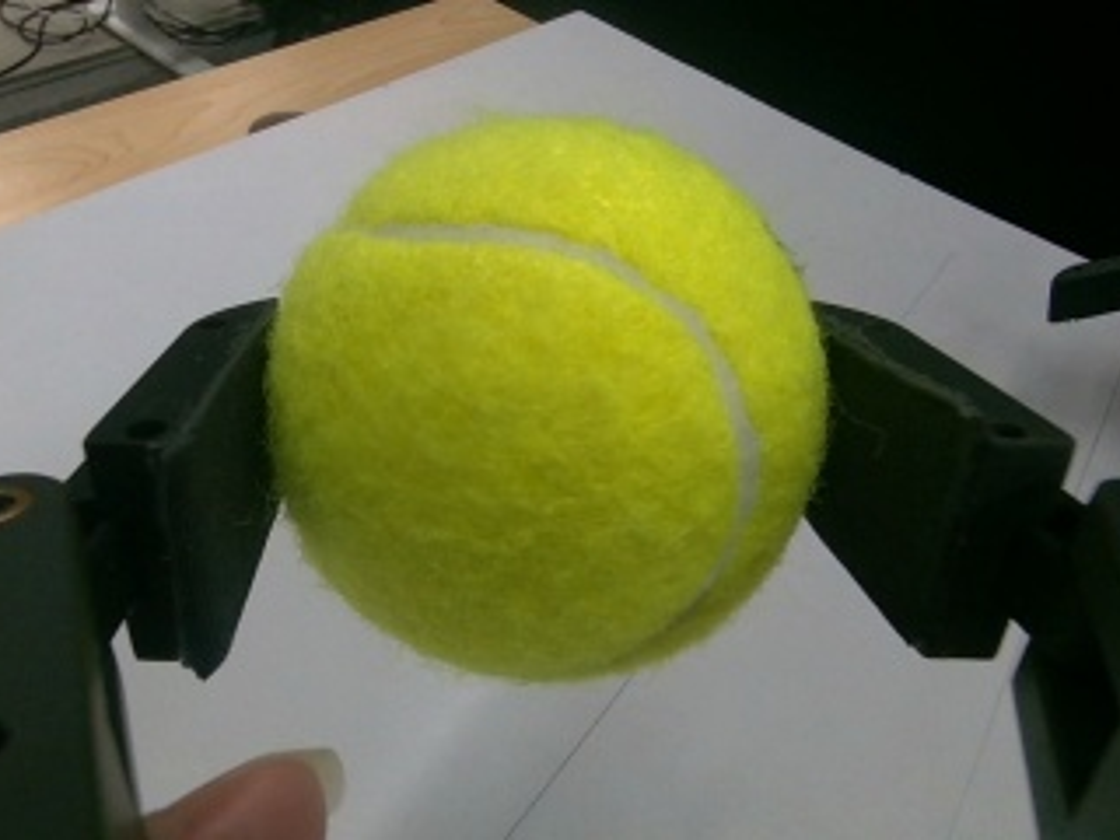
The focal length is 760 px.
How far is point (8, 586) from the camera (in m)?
0.064
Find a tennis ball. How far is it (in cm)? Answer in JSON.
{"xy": [551, 362], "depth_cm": 7.6}
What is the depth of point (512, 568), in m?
0.083
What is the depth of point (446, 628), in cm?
9.0
